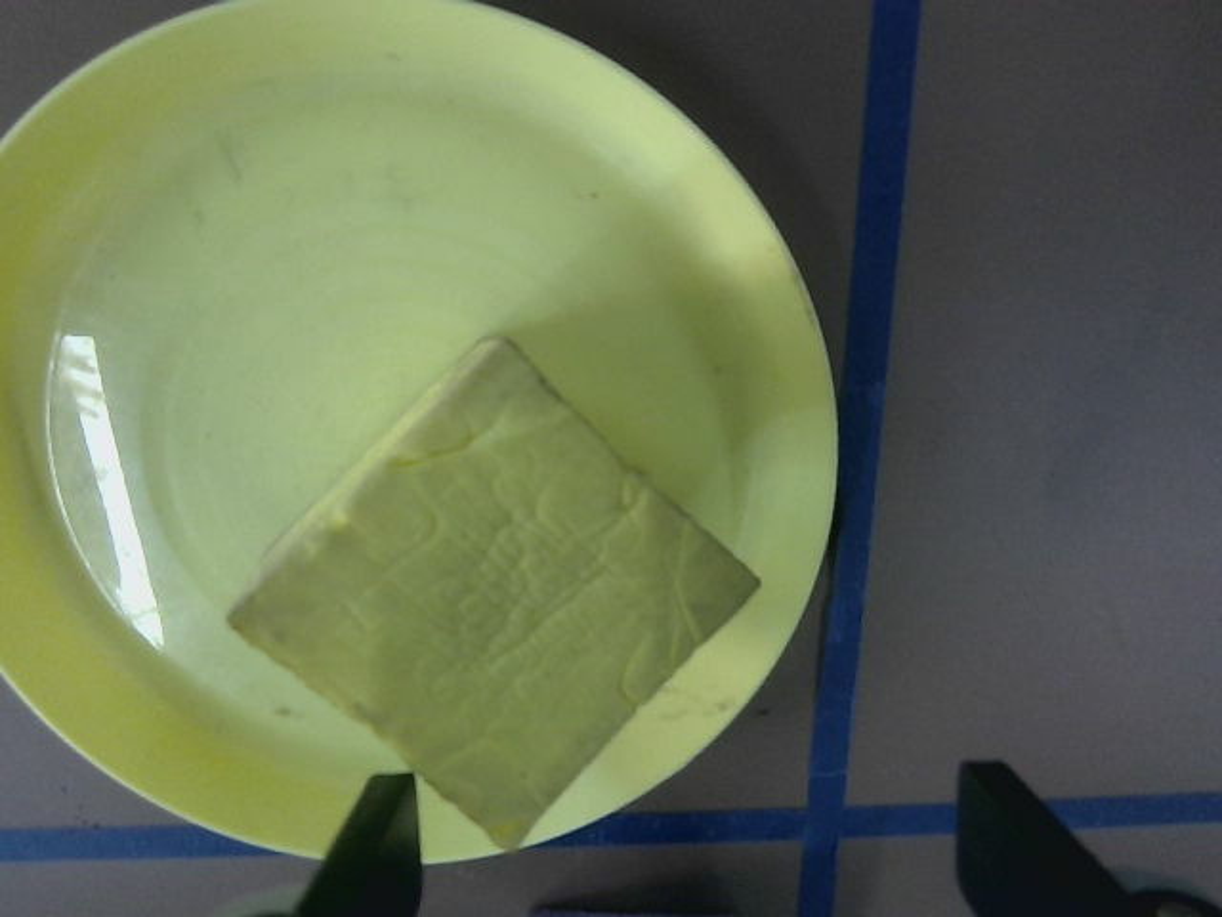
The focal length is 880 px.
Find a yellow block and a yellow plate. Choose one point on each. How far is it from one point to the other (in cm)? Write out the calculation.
Yellow block: at (493, 583), depth ~ 15.3 cm
Yellow plate: at (172, 249), depth ~ 18.0 cm
Offset across the image ~ 9.5 cm
Depth offset = 18.0 - 15.3 = 2.7 cm
Total distance = sqrt(offset across the image**2 + depth offset**2) = sqrt(9.5**2 + 2.7**2) = 9.9 cm
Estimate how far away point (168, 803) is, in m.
0.19
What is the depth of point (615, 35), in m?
0.18
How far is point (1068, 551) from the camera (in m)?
0.21
